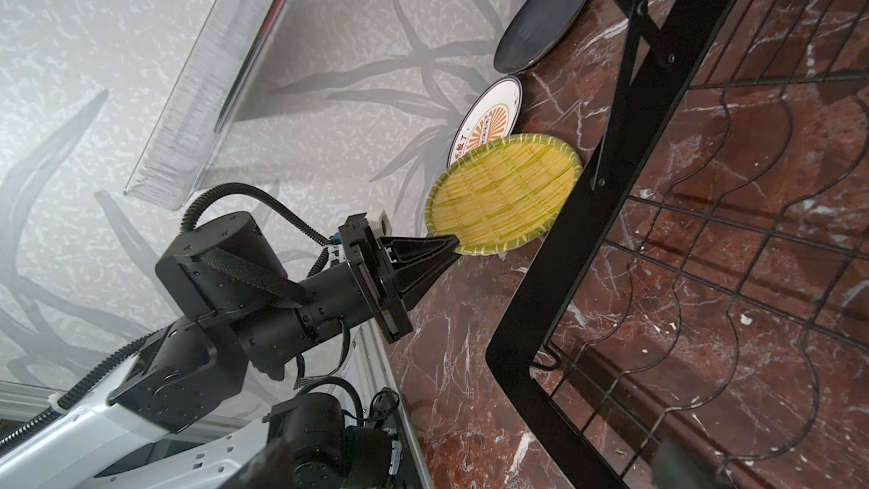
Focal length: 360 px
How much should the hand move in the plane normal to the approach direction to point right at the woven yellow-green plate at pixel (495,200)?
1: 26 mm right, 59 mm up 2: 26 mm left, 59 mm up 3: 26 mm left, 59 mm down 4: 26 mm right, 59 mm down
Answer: 4
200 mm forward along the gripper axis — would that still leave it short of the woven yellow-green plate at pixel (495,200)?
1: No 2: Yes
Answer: 2
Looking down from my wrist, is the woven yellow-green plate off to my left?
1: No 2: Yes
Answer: 1
